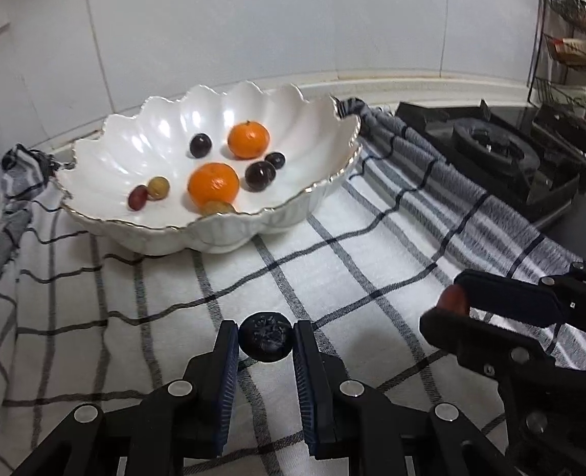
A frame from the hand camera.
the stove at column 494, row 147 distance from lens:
0.31 meters
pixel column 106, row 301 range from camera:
0.21 meters
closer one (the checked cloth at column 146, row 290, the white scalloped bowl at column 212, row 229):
the white scalloped bowl
